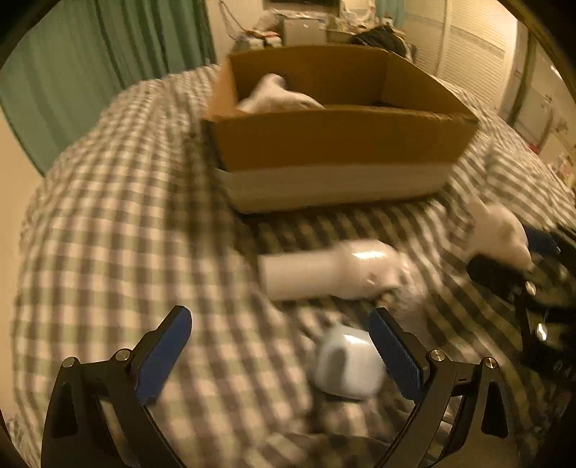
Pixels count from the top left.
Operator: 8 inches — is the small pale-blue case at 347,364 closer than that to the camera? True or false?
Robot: true
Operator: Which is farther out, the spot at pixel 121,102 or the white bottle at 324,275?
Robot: the spot at pixel 121,102
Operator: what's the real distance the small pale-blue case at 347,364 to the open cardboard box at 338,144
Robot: 5 inches
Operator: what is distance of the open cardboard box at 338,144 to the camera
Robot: 5 inches
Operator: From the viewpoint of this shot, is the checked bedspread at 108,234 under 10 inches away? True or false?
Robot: true
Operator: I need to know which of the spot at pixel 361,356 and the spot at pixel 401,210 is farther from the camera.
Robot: the spot at pixel 401,210
